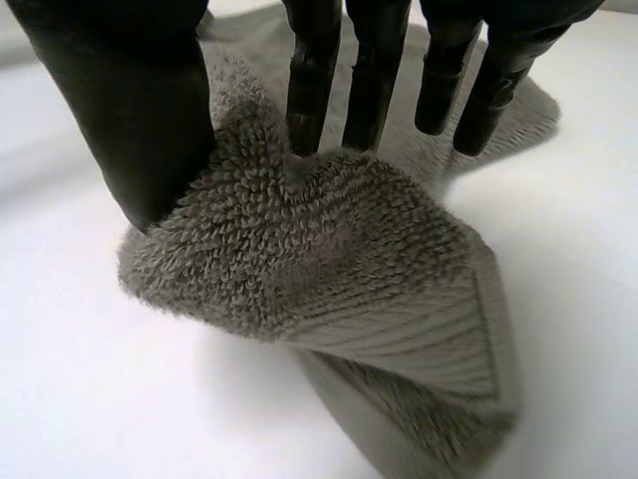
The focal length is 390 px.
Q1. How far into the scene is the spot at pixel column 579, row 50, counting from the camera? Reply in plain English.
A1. The camera is 441 mm from the spot at pixel column 579, row 50.

